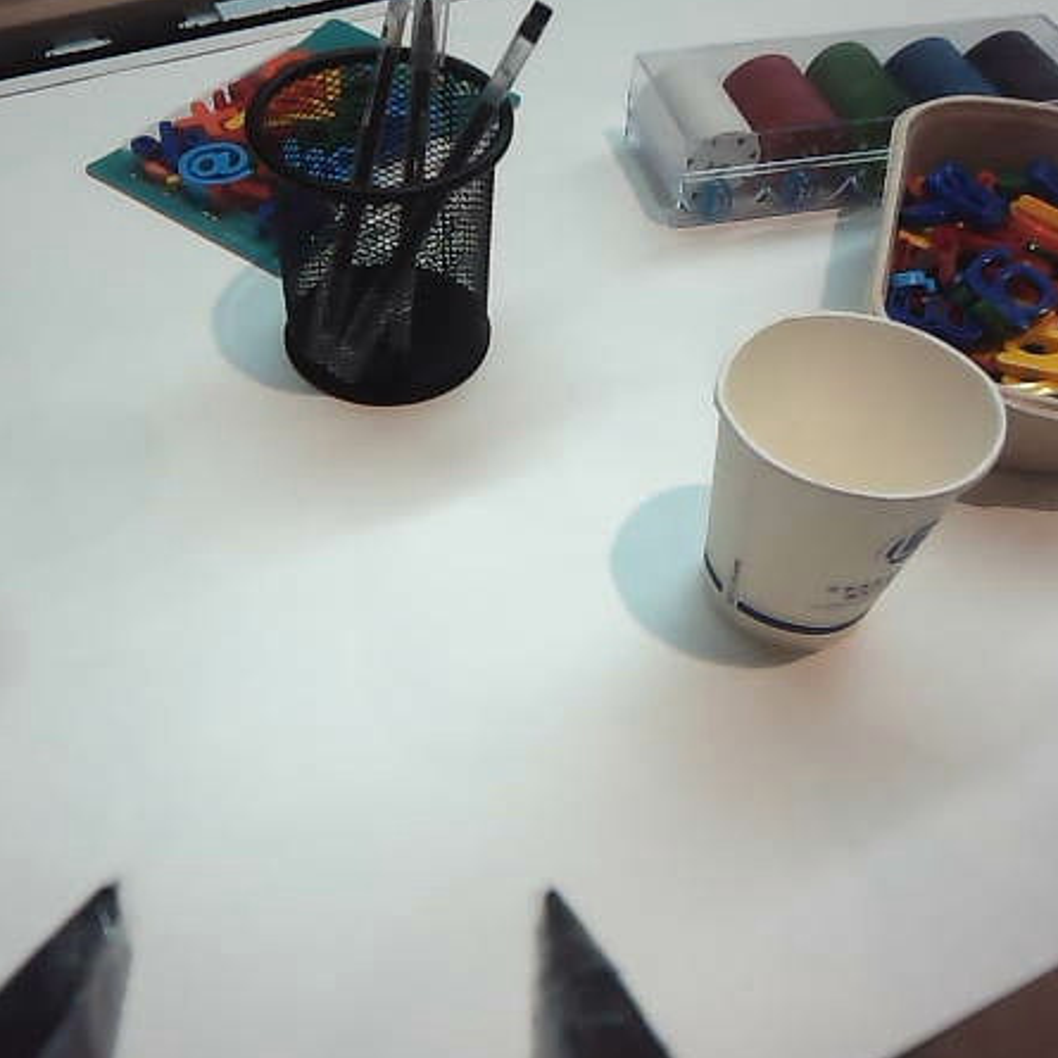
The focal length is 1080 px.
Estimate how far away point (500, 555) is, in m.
0.368
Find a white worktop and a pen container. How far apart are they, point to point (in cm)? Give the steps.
White worktop: at (364, 714), depth: about 33.0 cm
Pen container: at (391, 229), depth: about 35.0 cm
Offset in the image plane: about 15.4 cm
Depth offset = 35.0 - 33.0 = 2.0 cm
Distance = sqrt(offset in the image plane^2 + depth offset^2) = sqrt(15.4^2 + 2.0^2) = 15.5 cm
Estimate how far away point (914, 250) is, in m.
0.436
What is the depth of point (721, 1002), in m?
0.276
